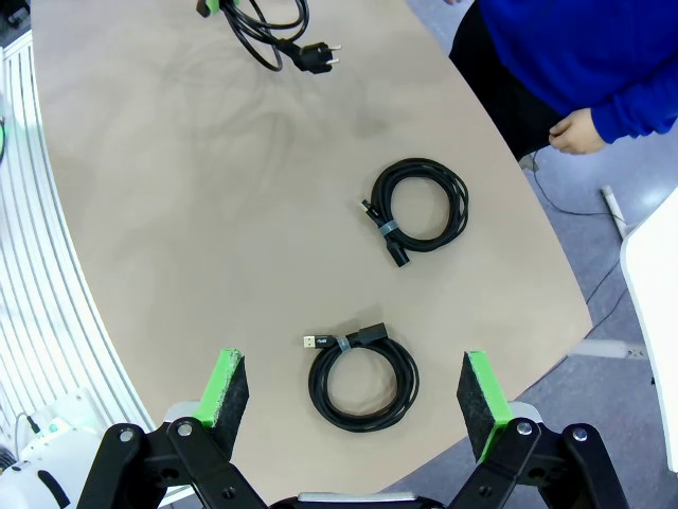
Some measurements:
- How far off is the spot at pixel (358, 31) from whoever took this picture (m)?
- Its depth is about 0.505 m.
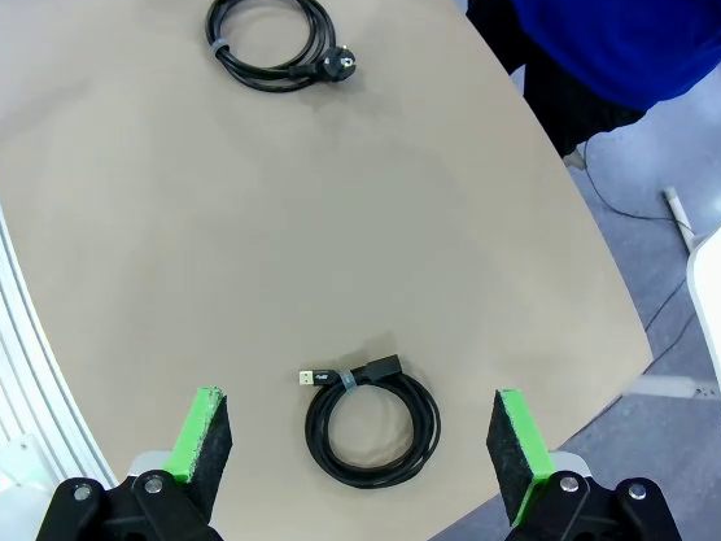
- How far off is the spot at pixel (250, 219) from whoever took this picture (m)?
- Its depth is about 0.448 m.
